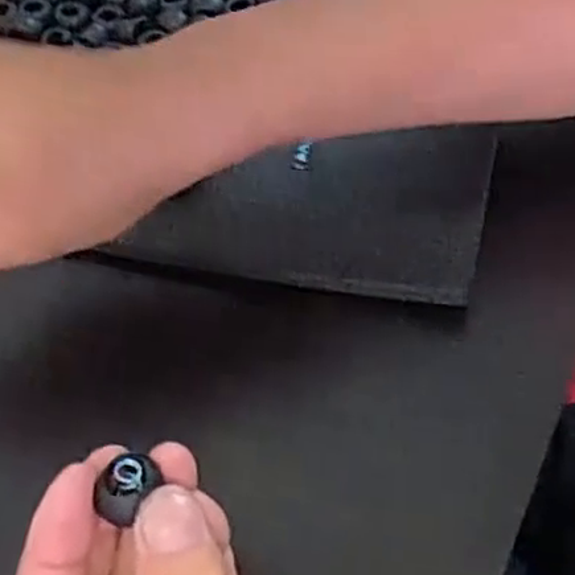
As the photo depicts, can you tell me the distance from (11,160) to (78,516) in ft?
0.342

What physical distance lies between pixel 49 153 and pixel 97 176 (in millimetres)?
15

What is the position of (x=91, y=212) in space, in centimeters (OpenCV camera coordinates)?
(-5.9, -2.3, 26.4)

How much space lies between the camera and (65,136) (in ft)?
0.830

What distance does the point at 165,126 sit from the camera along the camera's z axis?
10.09 inches

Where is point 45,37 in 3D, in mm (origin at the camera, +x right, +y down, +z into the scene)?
(-111, -115, 395)

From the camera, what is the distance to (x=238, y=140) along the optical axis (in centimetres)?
26.5

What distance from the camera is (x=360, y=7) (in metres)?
0.276

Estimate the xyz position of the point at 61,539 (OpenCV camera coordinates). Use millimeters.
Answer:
(-55, 61, 213)

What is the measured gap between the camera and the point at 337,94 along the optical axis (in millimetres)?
275

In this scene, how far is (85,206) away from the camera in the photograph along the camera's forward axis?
0.263 meters

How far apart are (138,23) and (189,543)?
0.258 metres

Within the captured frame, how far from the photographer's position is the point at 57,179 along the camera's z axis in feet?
0.845

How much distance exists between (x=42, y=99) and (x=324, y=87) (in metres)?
0.085

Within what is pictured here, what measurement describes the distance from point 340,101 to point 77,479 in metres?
0.141

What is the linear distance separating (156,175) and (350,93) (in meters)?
0.068

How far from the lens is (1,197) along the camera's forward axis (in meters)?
0.257

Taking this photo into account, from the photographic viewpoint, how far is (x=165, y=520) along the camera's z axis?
0.715 feet
